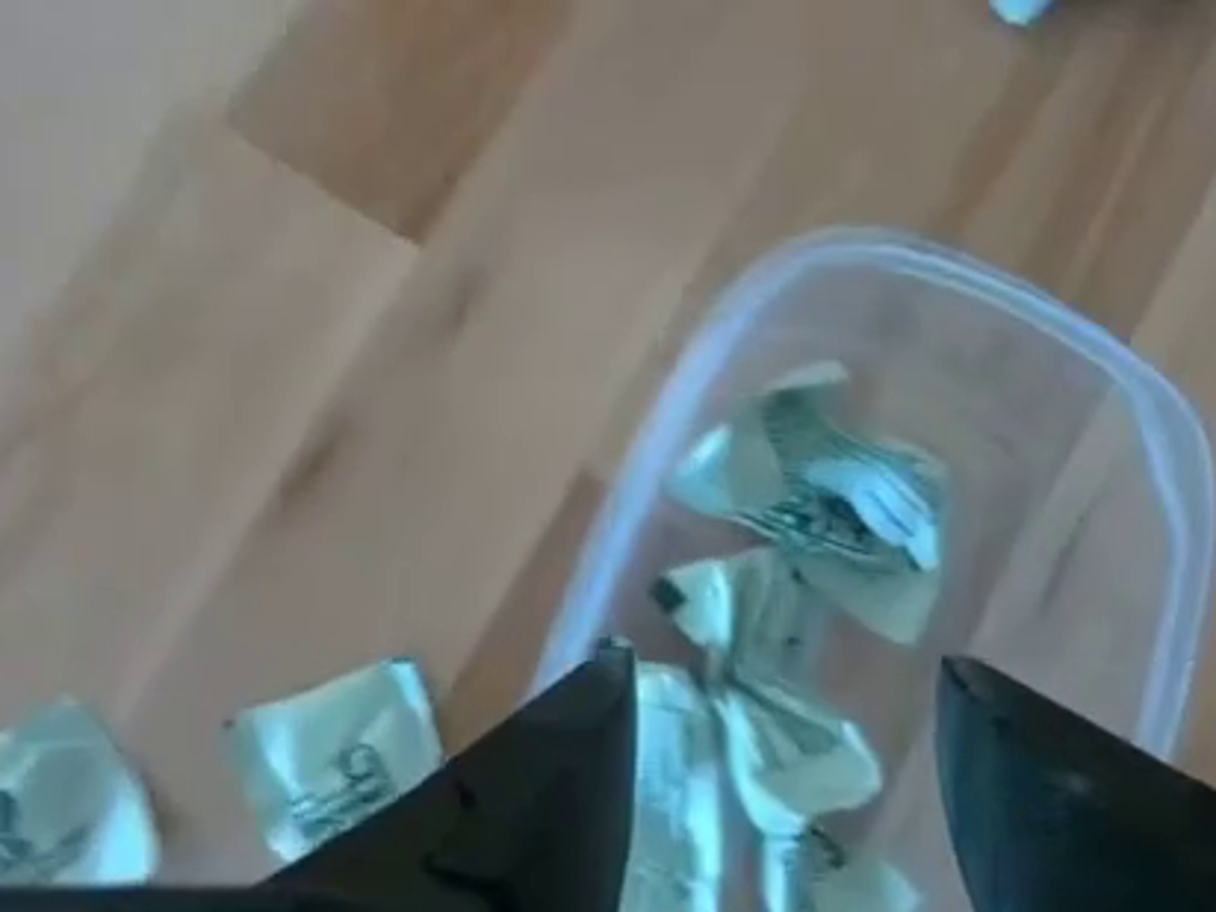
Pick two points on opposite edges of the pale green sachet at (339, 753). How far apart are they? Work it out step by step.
True size ≈ 3.4 cm
Opposite edges: (246, 796), (432, 712)
Size in the image = sqrt((432 - 246)^2 + (796 - 712)^2) = 204 px
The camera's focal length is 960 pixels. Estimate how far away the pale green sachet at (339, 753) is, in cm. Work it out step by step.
Distance = focal length * true size / size in the image = 960 * 3.4 / 204 = 16.0 cm
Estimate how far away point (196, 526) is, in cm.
16.1
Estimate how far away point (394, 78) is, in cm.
16.7
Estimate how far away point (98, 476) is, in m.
0.157
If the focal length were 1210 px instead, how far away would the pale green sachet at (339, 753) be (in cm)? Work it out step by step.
Distance = focal length * true size / size in the image = 1210 * 3.4 / 204 = 20.2 cm
